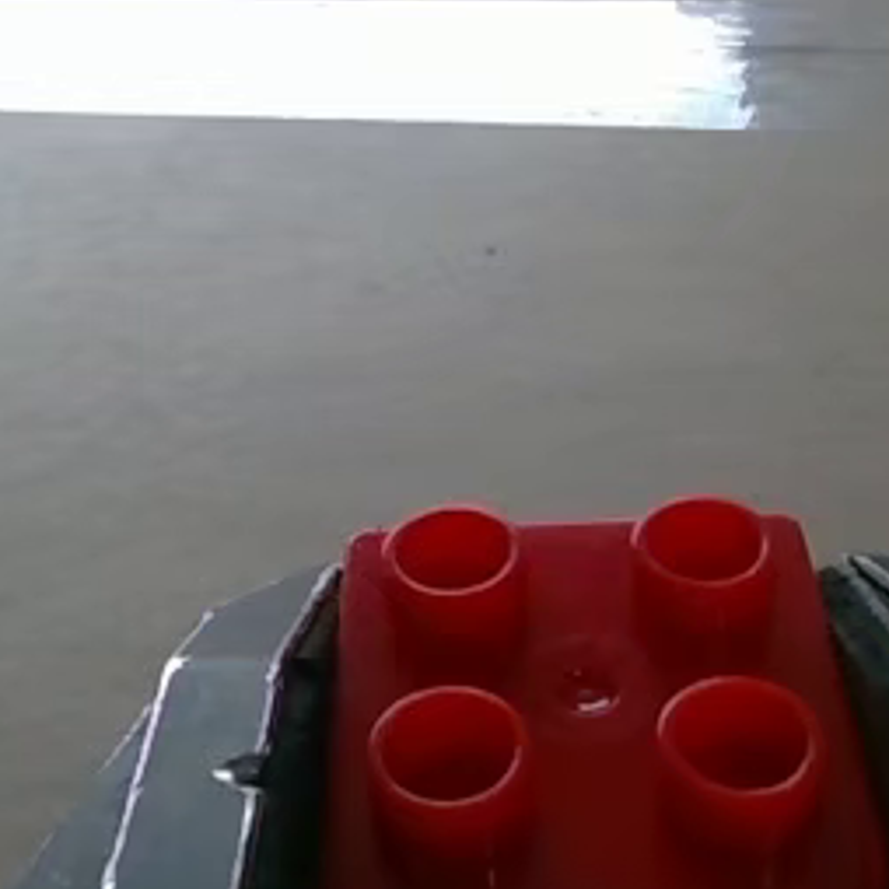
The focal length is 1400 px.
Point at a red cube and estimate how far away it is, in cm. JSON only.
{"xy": [607, 869], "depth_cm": 7.2}
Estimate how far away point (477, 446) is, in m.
0.153
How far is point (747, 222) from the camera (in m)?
0.185
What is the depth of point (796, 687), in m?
0.081
